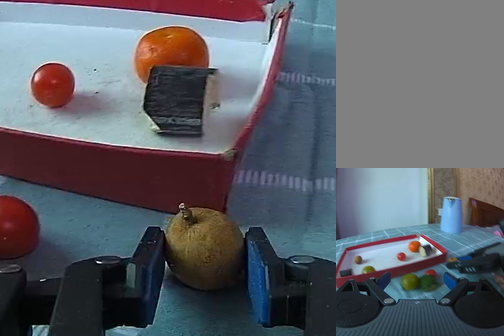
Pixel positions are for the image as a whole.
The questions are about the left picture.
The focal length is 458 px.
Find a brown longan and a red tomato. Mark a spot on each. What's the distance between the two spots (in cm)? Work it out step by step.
Brown longan: pixel (205, 255), depth ≈ 13.0 cm
Red tomato: pixel (5, 225), depth ≈ 16.0 cm
Difference in the image plane ≈ 7.6 cm
Depth difference = 16.0 - 13.0 = 3.0 cm
Straight-line distance = sqrt(difference in the image plane^2 + depth difference^2) = sqrt(7.6^2 + 3.0^2) = 8.2 cm
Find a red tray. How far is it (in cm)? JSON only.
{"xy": [111, 166], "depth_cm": 18.1}
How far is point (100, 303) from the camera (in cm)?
7.7
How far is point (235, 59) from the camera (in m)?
0.310
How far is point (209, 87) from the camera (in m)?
0.227
